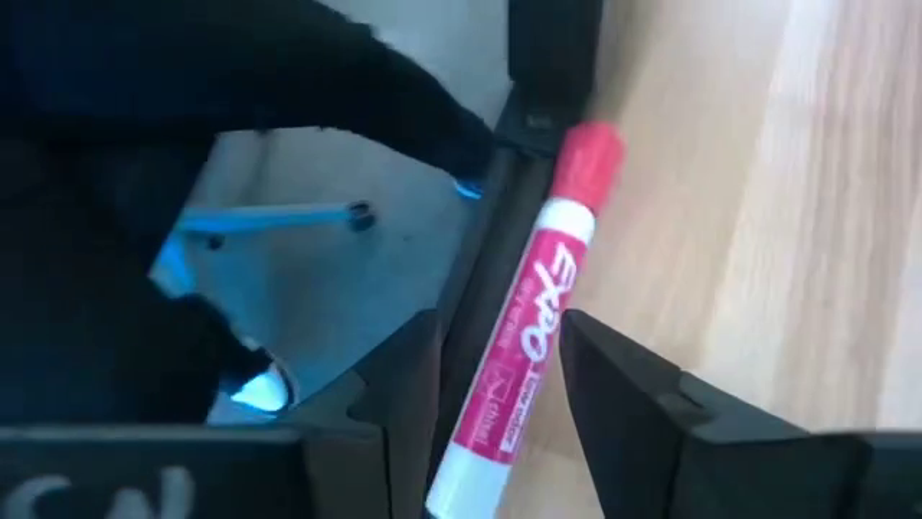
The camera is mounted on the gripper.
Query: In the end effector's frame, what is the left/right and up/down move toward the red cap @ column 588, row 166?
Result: Move 2.8 centimetres to the right and 3.3 centimetres up.
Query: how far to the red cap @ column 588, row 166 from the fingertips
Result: It measures 6.0 centimetres.
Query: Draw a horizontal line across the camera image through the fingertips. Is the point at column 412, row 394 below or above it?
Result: In the camera image, the point at column 412, row 394 is below the fingertips.
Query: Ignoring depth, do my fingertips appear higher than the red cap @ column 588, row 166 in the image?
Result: No.
